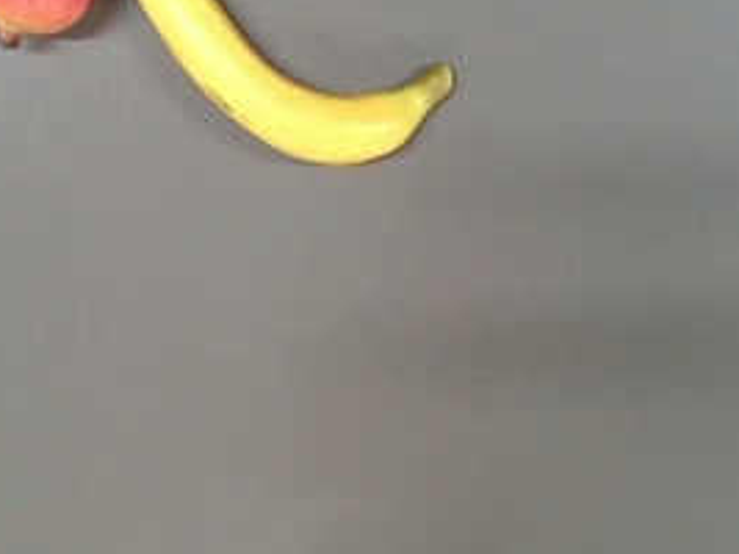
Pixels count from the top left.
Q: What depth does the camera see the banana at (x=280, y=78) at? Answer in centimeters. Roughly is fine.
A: It's 59 cm away.
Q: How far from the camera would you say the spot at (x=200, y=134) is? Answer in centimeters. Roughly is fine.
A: I'd estimate 63 cm.
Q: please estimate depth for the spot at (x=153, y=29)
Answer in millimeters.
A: It's about 611 mm away.
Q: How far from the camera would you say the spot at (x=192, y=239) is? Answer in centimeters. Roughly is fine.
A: The camera is 64 cm from the spot at (x=192, y=239).
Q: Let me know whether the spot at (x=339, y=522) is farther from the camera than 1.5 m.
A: no
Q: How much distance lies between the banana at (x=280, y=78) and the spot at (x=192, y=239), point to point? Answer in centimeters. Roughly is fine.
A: 11 cm
